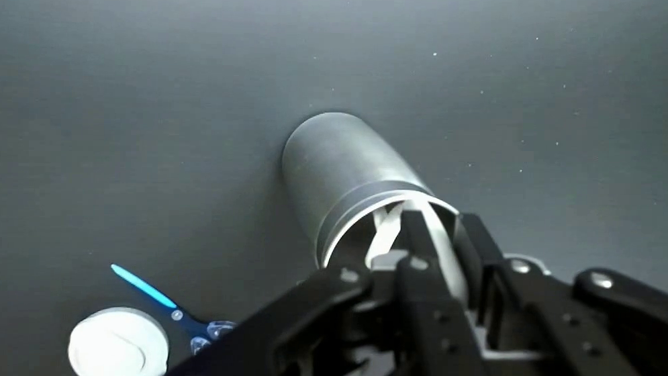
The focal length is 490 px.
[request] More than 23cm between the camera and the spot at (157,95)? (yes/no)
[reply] Yes
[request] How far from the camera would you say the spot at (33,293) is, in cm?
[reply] Approx. 46.0cm
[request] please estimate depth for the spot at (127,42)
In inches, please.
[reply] Approx. 16.0in
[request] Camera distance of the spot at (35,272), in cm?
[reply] Approx. 45.4cm
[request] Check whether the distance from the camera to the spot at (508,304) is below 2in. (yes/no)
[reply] No
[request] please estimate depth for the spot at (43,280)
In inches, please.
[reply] Approx. 18.0in
